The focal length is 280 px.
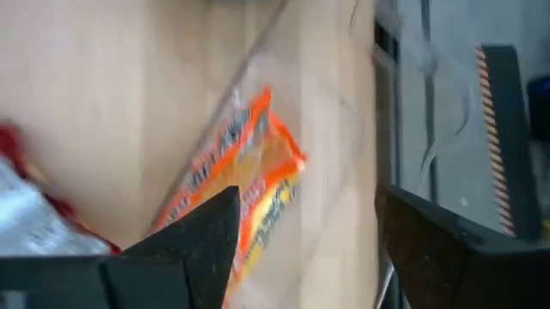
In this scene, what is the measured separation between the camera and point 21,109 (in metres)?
0.18

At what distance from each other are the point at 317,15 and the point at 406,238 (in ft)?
0.89

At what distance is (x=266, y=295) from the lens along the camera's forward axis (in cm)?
25.6

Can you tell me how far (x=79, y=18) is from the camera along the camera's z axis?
0.656ft

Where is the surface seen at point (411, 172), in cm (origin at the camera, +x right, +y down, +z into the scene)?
(17.2, 2.3, 34.8)

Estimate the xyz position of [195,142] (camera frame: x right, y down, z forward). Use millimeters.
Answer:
(-65, -9, 232)

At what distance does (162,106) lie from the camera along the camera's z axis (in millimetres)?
222

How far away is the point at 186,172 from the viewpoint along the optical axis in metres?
0.23

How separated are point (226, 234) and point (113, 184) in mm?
159

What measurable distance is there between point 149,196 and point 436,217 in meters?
0.20

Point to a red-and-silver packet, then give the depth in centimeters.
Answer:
(25, 206), 15.8 centimeters

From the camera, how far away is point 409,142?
34.9 cm

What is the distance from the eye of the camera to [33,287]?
0.04 m

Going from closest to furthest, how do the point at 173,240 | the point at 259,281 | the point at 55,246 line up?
the point at 173,240
the point at 55,246
the point at 259,281

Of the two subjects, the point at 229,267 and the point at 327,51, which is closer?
the point at 229,267

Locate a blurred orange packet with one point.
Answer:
(247,172)

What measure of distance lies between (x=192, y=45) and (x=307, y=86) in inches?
4.55

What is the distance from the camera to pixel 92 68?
7.96 inches

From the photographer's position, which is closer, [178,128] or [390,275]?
[178,128]
